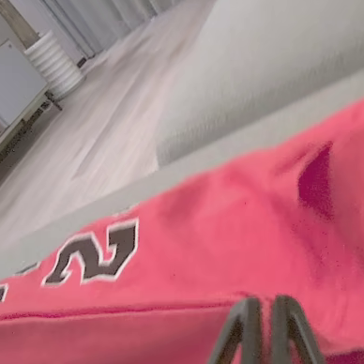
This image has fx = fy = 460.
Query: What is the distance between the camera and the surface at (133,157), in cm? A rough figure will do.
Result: 175
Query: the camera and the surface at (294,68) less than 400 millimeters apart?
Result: no
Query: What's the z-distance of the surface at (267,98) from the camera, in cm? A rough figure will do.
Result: 55
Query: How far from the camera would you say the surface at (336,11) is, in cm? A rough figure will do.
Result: 54
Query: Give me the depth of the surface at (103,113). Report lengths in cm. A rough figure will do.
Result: 254
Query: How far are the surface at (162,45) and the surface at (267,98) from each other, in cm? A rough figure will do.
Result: 244
